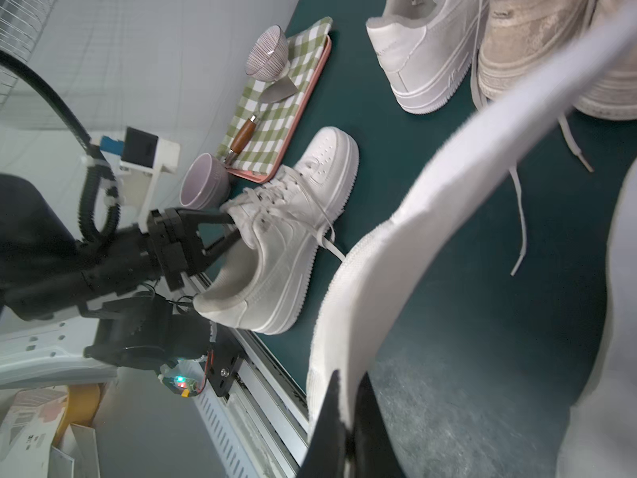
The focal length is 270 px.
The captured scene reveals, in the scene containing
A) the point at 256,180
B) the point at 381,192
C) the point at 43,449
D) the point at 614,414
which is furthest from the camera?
the point at 43,449

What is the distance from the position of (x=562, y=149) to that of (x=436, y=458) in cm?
27.8

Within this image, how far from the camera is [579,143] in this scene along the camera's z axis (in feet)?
0.715

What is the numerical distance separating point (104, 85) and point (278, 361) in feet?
1.835

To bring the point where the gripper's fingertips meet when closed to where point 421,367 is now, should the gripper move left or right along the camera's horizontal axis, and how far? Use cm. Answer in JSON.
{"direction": "right", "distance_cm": 9.1}

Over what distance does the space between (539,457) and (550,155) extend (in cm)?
23.1

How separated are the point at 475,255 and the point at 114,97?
0.665 metres

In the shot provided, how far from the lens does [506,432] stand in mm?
197

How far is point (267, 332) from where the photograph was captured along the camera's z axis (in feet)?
1.112

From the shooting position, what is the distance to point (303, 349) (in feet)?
1.123

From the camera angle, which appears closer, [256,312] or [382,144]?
[256,312]

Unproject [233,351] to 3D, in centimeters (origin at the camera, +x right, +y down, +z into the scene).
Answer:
(-12.4, 15.5, 41.2)

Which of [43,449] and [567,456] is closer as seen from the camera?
[567,456]

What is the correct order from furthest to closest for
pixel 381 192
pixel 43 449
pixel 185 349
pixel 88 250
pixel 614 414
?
pixel 43 449 → pixel 185 349 → pixel 381 192 → pixel 88 250 → pixel 614 414

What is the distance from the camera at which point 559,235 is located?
0.209 m

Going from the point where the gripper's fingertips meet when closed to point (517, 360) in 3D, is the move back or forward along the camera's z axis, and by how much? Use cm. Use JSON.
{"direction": "forward", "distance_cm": 10.9}

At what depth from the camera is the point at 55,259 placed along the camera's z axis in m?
0.252

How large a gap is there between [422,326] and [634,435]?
0.146 m

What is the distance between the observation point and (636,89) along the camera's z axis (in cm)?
17.7

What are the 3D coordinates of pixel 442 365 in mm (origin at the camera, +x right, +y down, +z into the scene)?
(115, 108, 238)

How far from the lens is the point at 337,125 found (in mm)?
435

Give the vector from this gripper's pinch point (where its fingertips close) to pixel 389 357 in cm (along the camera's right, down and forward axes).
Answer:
(6.6, 6.3, 17.6)

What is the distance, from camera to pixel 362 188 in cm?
36.0

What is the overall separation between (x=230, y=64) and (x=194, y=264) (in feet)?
1.702

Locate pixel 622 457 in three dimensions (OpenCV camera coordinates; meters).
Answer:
(0.193, 0.129, 0.155)

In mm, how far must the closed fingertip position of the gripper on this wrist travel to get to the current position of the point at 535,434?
195

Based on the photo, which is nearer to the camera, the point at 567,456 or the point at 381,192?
the point at 567,456
